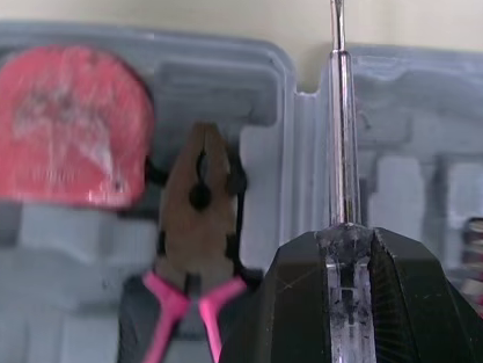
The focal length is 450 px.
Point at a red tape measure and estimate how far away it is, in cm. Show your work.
Location: (58, 124)
Endpoints: (59, 203), (66, 47)
Apparent size = sqrt((66 - 59)**2 + (203 - 47)**2) = 156 px
Real size ~ 5.5 cm
Depth = focal length * real size / apparent size = 450 * 5.5 / 156 = 15.9 cm
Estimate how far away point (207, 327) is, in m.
0.157
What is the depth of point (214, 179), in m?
0.163
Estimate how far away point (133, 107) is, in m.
0.160
